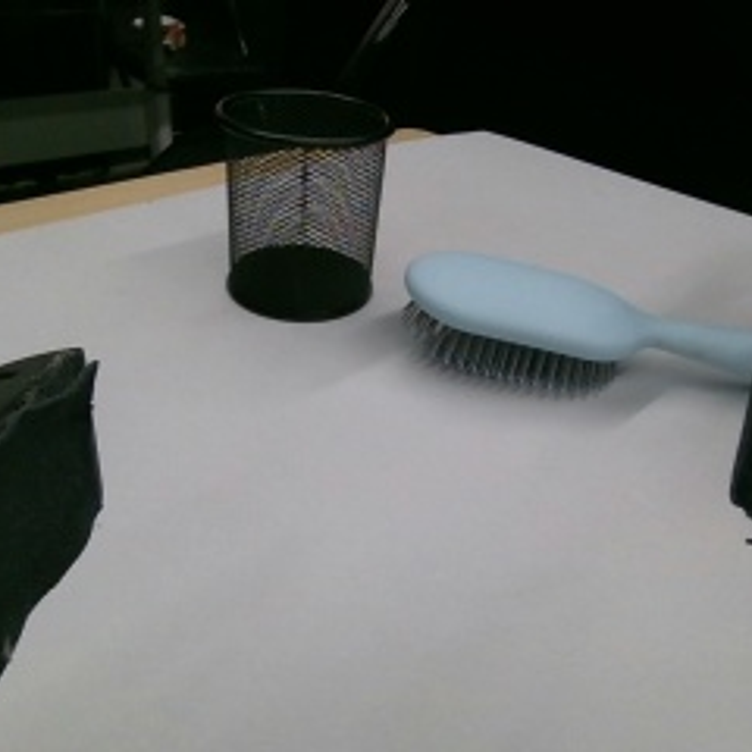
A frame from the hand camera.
For my lab report, what is the width of the cup at pixel (324,155)? Measure in inches. No need to be exact.
Answer:
3
What's the camera's distance to the brush handle at pixel (722,346)? Measure in inches. No need to be exact.
Answer:
13
What's the spatial distance between the brush handle at pixel (722,346) and the cup at pixel (324,155)? Measure in inches. No need to be exact.
Answer:
8
How long is the cup at pixel (324,155) please? Measure in inches. No need to be exact.
Answer:
5
